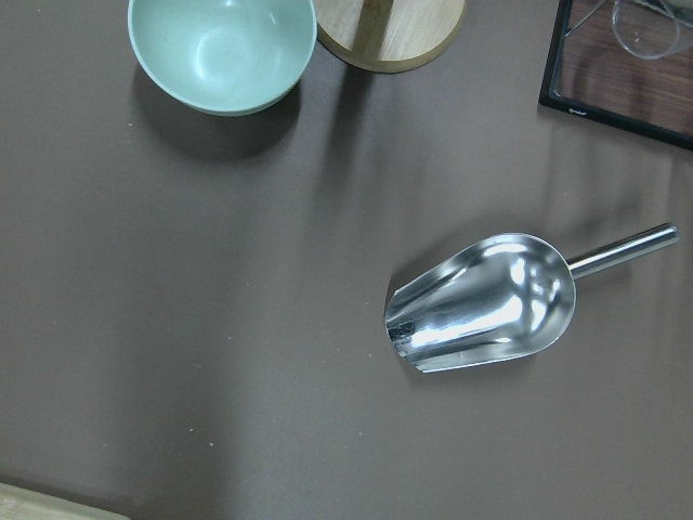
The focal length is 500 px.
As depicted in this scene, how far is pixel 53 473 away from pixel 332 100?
14.40 inches

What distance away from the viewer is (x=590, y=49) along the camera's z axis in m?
0.455

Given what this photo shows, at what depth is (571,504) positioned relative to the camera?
1.389ft

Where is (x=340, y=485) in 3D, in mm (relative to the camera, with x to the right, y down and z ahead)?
(-6, 182, 400)

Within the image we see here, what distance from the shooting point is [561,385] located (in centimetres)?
43.1

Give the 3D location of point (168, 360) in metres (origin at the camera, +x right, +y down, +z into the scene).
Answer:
(-0.140, 0.080, 0.391)

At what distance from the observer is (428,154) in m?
0.432

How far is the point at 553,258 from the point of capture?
0.394m

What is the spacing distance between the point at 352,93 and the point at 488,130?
124mm

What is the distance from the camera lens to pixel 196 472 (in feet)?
1.271

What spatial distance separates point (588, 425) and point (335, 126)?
33.6 cm

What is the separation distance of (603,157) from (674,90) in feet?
0.318

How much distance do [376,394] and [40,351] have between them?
262 millimetres

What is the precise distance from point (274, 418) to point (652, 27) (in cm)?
45.4

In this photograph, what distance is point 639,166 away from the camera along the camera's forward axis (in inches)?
18.00

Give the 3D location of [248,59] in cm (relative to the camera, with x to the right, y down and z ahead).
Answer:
(-8.1, -16.3, 40.9)

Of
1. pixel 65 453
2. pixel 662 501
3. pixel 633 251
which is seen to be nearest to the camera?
pixel 65 453

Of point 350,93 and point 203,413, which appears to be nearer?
point 203,413

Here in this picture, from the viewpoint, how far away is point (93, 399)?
382mm

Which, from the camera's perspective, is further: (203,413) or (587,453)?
(587,453)

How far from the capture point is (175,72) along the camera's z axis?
388 mm

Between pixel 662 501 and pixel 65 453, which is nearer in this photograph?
pixel 65 453

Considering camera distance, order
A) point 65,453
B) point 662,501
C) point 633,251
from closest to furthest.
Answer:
1. point 65,453
2. point 633,251
3. point 662,501
